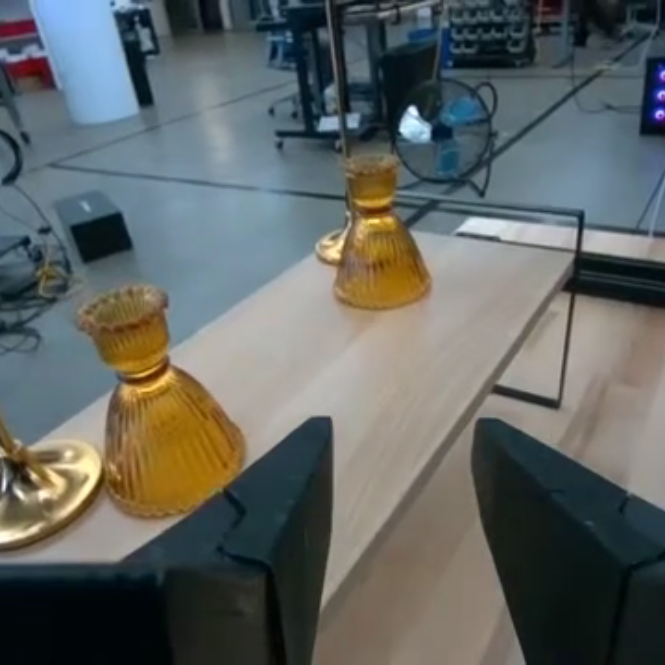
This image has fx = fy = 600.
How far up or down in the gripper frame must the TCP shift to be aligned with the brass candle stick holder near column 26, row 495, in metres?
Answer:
down 0.105
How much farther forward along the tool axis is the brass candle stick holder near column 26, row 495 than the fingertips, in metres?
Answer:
0.134
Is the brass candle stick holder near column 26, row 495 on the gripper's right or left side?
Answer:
left
